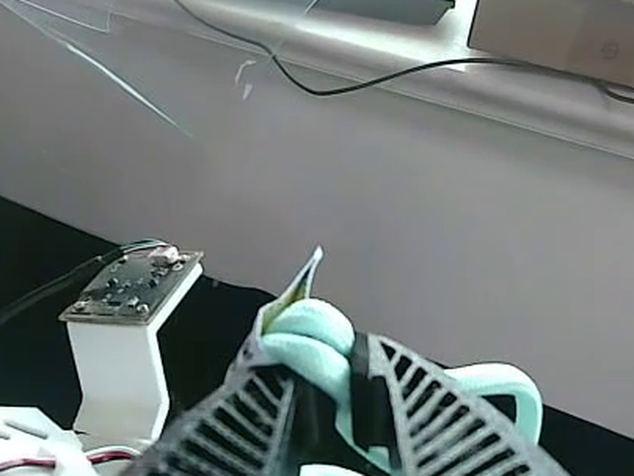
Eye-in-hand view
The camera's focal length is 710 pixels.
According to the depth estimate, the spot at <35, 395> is 24 inches from the camera.
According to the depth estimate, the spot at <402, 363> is 5 inches from the camera.
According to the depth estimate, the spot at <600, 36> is 16 inches from the camera.
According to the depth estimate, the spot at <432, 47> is 18 inches from the camera.
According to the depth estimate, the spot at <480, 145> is 20 inches from the camera.
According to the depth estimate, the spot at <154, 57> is 24 inches from the camera.
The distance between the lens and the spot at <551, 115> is 17 inches.
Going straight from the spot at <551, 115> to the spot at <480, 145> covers 3 inches.
